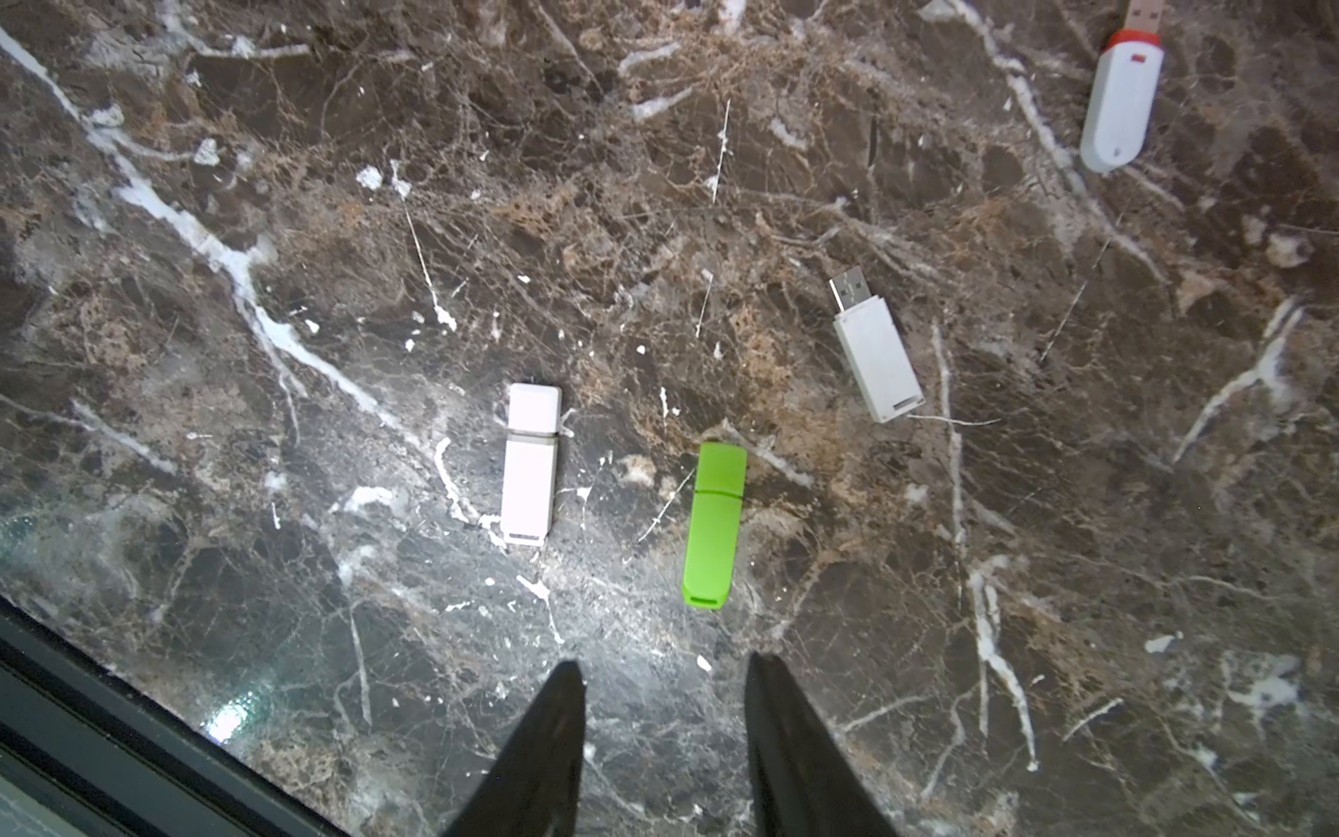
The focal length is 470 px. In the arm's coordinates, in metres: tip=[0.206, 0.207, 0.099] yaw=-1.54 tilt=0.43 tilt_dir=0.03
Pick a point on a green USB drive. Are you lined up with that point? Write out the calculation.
Green USB drive: pixel (718, 489)
Spot straight below the gripper: (670, 543)
Offset right in the image ≈ 0.018 m
Offset up in the image ≈ 0.021 m
Image right, in the arm's axes = (cos(yaw), sin(yaw)) = (cos(-1.54), sin(-1.54)) = (0.031, -1.000)
Image up, in the arm's axes = (-sin(yaw), cos(yaw)) = (1.000, 0.031)
Move = offset right · image right + offset up · image up = 0.018 · (0.031, -1.000) + 0.021 · (1.000, 0.031) = (0.022, -0.017) m
New position = tip + move = (0.206, 0.207) + (0.022, -0.017) = (0.228, 0.190) m
Distance to move = √(0.022² + (-0.017)²) = 0.028 m
Lined up (within 0.02 m)? 0.028 ≥ 0.02, so no
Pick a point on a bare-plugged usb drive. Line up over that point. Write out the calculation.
Bare-plugged usb drive: pixel (872, 341)
Spot straight below the gripper: (670, 543)
Offset right in the image ≈ 0.074 m
Offset up in the image ≈ 0.074 m
Image right, in the arm's axes = (cos(yaw), sin(yaw)) = (cos(-1.54), sin(-1.54)) = (0.031, -1.000)
Image up, in the arm's axes = (-sin(yaw), cos(yaw)) = (1.000, 0.031)
Move = offset right · image right + offset up · image up = 0.074 · (0.031, -1.000) + 0.074 · (1.000, 0.031) = (0.076, -0.072) m
New position = tip + move = (0.206, 0.207) + (0.076, -0.072) = (0.282, 0.135) m
Distance to move = √(0.076² + (-0.072)²) = 0.105 m
Lined up before moving (within 0.02 m)? 0.105 ≥ 0.02, so no
